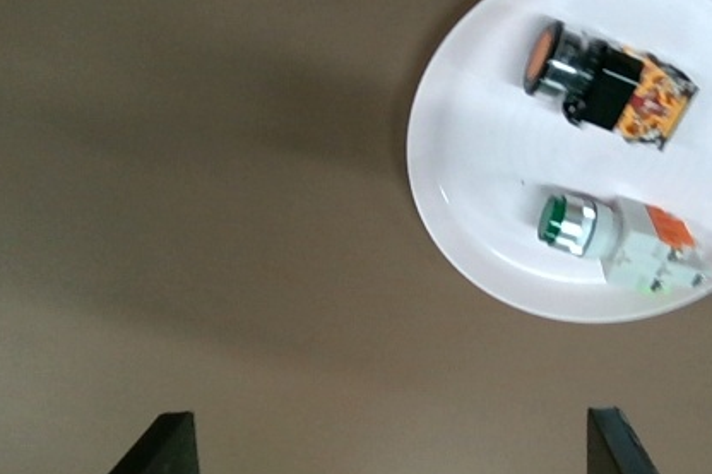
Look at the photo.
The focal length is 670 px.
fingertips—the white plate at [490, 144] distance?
About 18.0 cm
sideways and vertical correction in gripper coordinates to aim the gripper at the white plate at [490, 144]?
3.9 cm right and 5.8 cm up
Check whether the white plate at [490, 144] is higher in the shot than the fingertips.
Yes
